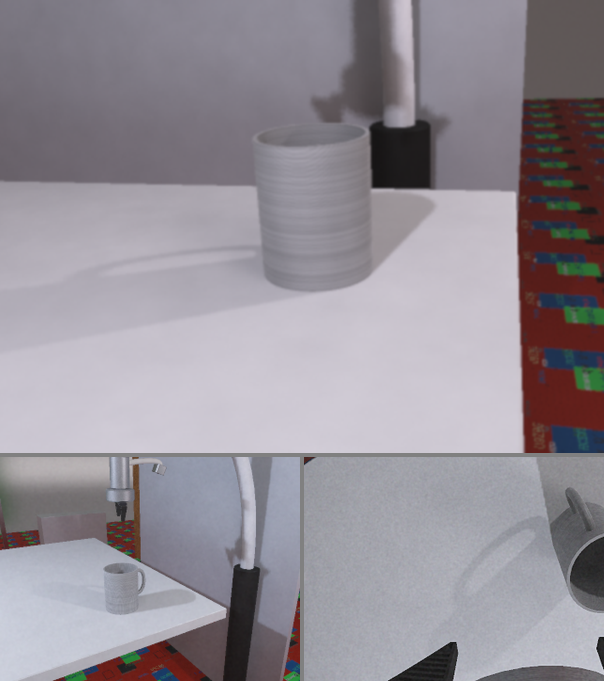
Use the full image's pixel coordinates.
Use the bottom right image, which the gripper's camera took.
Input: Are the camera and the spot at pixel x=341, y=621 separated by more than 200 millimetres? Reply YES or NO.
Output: YES
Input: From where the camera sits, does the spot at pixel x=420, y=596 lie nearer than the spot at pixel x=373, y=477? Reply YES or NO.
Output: NO
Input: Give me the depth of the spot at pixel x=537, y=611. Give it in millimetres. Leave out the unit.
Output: 393
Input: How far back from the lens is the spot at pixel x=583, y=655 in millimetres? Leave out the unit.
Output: 418
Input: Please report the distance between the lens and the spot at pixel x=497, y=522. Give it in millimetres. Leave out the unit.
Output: 344
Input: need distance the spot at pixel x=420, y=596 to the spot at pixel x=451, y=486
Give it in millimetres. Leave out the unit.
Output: 174
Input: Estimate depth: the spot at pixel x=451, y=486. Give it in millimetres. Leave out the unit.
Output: 335
